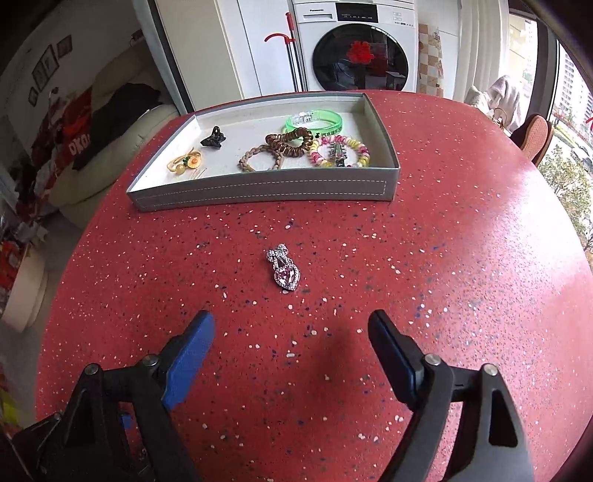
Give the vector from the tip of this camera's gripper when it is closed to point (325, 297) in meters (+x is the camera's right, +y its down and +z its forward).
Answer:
(0.023, -0.007, 0.022)

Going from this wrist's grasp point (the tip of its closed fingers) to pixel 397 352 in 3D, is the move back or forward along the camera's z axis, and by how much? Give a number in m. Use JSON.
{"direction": "back", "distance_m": 0.053}

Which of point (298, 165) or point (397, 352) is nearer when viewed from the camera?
point (397, 352)

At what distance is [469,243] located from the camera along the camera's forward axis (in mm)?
151

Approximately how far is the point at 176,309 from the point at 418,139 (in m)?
0.34

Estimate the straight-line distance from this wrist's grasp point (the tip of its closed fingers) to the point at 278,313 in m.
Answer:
0.02

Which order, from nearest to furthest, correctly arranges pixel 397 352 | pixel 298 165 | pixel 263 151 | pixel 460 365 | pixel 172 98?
pixel 397 352, pixel 460 365, pixel 298 165, pixel 263 151, pixel 172 98

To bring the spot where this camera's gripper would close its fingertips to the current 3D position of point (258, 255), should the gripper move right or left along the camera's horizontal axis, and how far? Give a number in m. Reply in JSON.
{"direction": "left", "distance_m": 0.026}

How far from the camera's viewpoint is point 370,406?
0.350 ft

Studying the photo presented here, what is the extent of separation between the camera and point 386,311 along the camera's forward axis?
0.14m

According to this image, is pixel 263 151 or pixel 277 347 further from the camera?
pixel 263 151

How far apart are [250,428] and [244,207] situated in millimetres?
185

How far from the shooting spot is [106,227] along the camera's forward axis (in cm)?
25.6

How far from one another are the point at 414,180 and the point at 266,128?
21.8 centimetres

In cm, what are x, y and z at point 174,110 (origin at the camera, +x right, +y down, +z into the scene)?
(-58.3, -72.4, 87.9)

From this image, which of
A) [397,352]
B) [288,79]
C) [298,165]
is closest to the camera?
[397,352]

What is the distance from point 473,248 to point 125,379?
0.786 feet

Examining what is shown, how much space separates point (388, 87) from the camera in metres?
1.70

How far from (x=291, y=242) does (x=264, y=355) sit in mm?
88

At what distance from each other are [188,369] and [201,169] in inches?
9.84

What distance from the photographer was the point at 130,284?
0.610 ft

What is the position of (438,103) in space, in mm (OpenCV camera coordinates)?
(305, -307, 317)

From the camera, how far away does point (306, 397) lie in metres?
0.12

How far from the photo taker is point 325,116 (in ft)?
0.92

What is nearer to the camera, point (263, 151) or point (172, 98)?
point (263, 151)

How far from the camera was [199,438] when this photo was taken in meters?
0.10

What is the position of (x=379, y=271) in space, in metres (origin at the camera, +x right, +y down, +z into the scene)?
(0.064, 0.013, 0.155)
